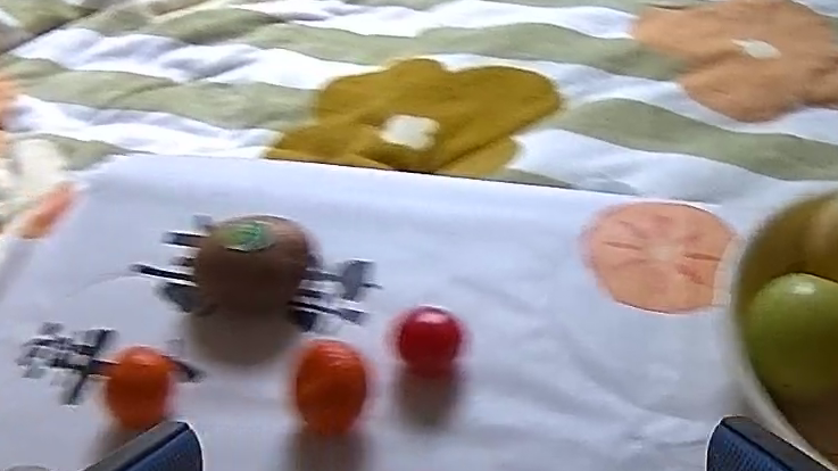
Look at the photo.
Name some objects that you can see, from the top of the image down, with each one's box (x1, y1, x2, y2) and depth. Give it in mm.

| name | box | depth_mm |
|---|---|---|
| orange fruit | [582, 203, 733, 314] | 429 |
| red cherry tomato | [393, 306, 465, 378] | 369 |
| orange fruit | [293, 339, 370, 437] | 343 |
| orange cherry tomato | [103, 346, 175, 432] | 346 |

